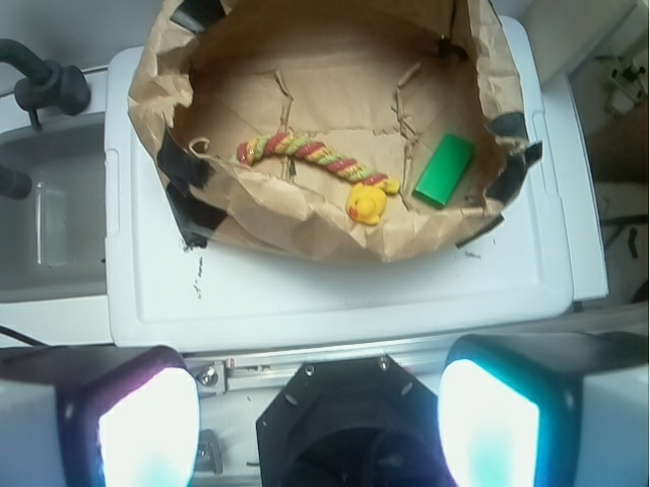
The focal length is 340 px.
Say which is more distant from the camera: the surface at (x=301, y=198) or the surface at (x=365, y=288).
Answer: the surface at (x=365, y=288)
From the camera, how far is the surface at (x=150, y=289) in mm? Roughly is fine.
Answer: approx. 303 millimeters
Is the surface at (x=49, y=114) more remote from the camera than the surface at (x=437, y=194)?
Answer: yes
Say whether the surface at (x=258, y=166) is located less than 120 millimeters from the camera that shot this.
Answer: no
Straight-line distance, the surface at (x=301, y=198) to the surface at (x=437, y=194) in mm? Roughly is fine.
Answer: approx. 149 millimeters
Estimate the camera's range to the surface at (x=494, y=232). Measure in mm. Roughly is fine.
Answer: approx. 297 millimeters
